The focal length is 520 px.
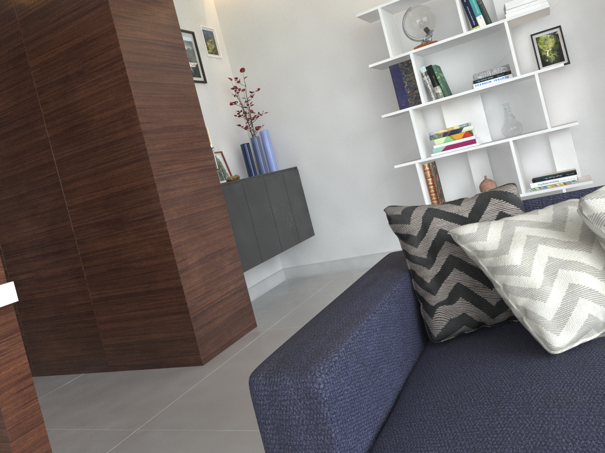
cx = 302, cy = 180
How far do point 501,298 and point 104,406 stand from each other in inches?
79.0

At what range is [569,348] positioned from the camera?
3.75 ft

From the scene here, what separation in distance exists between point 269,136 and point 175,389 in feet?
7.38

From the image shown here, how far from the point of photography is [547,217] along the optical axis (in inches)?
54.2

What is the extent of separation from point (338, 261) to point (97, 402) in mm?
2136

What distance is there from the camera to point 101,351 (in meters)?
3.07

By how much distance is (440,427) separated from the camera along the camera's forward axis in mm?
1007

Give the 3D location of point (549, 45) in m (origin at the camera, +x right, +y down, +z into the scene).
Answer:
(1.59, -0.86, 3.35)

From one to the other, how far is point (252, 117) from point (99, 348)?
2100 mm

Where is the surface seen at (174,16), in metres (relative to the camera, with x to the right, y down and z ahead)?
(-0.78, -1.00, 3.18)

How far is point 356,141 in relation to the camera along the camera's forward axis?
4.03 meters

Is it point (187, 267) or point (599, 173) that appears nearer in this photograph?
point (187, 267)

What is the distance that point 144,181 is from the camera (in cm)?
276

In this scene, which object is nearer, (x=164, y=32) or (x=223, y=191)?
(x=164, y=32)

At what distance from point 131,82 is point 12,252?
4.88 ft

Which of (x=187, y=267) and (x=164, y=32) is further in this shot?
(x=164, y=32)

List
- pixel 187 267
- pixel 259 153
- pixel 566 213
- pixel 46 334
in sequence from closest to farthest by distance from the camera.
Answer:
1. pixel 566 213
2. pixel 187 267
3. pixel 46 334
4. pixel 259 153

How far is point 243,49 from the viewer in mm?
4368

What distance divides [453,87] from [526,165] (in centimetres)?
73

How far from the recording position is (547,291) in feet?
3.96

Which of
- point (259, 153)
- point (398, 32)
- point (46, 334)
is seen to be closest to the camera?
point (46, 334)

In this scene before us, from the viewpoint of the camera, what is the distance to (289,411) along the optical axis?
972 mm

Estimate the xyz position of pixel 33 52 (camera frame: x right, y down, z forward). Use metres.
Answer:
(-1.55, -0.74, 3.01)
